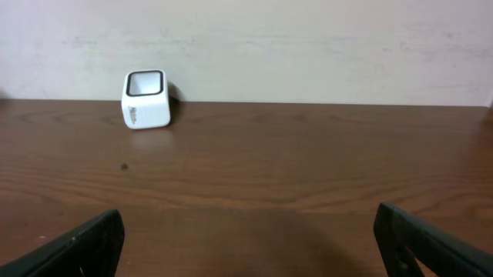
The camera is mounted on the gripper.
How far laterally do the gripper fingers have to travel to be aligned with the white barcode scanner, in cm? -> Left by 19.1 cm
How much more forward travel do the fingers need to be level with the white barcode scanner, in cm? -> 38.8 cm
